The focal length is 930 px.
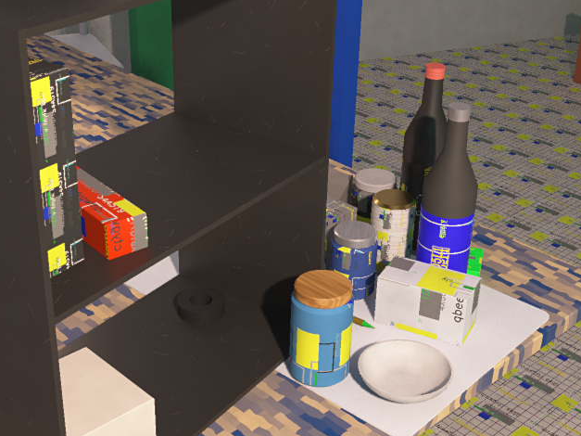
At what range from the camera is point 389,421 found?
3.684 feet

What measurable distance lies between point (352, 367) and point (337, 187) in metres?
0.404

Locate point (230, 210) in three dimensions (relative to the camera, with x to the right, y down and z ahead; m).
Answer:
(-0.066, -0.009, 1.021)

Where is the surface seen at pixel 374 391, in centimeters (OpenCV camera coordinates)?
(10.4, 21.4, 114.3)

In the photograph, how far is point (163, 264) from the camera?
143.8cm

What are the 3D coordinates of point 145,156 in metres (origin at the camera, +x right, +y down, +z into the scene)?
(-0.177, -0.076, 1.143)

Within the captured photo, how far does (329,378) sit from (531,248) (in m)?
0.521

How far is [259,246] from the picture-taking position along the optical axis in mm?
1286

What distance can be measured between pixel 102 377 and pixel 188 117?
14.82 inches

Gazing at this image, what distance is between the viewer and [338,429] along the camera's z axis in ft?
3.646

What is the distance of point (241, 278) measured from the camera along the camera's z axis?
1.330m

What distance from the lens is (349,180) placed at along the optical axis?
1564mm

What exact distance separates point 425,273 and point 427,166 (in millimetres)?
215

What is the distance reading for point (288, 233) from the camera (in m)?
1.247

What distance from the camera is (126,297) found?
1359mm

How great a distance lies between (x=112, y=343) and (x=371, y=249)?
0.382 meters

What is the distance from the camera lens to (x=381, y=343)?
1.215 meters
